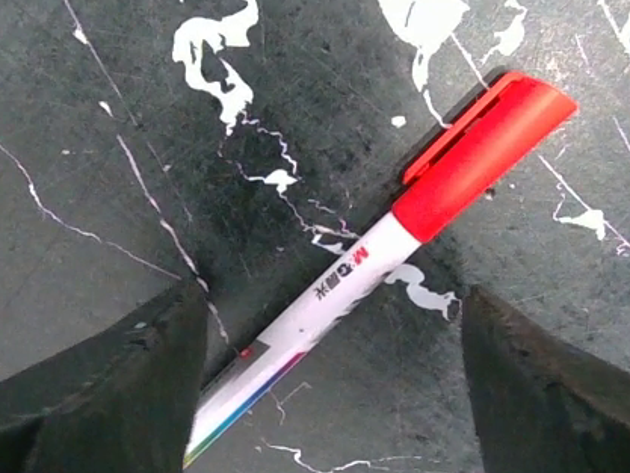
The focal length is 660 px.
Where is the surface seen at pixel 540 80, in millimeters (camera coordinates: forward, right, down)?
(125, 44, -31)

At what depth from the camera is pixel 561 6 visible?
128mm

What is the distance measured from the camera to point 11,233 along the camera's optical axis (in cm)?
14.5

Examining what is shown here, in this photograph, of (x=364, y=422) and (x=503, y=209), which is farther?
(x=364, y=422)

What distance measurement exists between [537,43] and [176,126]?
76mm

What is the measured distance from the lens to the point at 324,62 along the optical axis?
132 mm

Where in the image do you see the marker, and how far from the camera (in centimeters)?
(387, 250), 13.7 centimeters

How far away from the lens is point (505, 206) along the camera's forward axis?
0.475 ft

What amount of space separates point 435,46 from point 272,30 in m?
0.033

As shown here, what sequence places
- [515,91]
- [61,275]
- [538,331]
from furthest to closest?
1. [61,275]
2. [515,91]
3. [538,331]

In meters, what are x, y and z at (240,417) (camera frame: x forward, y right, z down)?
(0.165, -0.018, 0.045)

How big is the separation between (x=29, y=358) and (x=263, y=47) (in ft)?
0.301

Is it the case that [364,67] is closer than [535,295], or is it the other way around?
[364,67]

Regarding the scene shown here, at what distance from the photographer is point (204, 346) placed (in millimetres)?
143

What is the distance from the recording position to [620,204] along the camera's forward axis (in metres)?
0.145

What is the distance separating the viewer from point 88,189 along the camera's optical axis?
14.1 centimetres

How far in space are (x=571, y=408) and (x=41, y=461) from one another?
5.9 cm

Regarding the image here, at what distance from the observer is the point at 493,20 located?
12.9 cm
